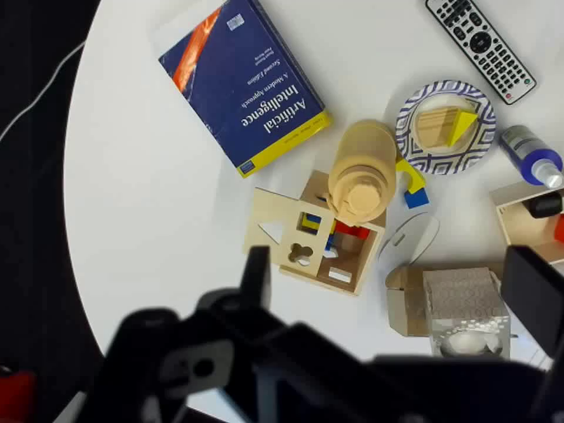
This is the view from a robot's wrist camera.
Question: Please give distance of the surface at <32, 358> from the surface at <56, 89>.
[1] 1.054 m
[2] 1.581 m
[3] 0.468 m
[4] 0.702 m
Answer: 2

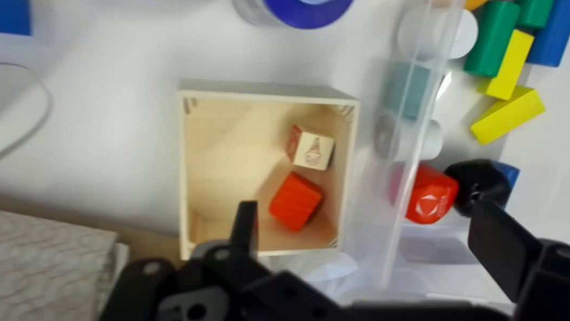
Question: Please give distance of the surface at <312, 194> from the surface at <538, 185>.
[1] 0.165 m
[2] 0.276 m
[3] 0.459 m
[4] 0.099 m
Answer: 2

